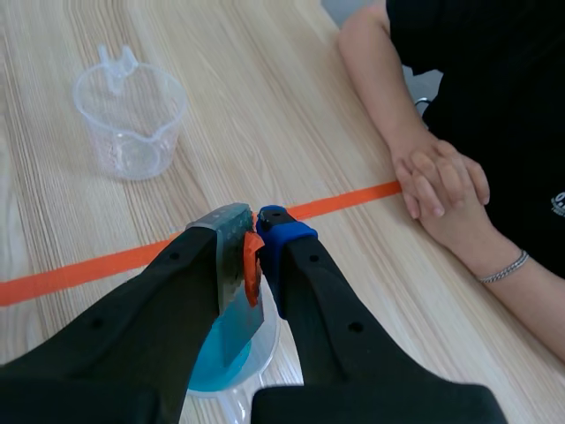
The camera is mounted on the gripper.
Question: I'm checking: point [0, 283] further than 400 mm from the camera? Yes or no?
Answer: No.

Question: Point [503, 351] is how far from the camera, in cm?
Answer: I'd say 41.0 cm.

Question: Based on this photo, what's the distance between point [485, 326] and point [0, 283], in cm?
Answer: Somewhere around 50.4 cm.

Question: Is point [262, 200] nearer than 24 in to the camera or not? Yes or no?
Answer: Yes.

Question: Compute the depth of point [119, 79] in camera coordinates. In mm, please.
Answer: Point [119, 79] sits about 334 mm away.

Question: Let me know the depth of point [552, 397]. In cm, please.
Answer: Estimated at 40.0 cm.

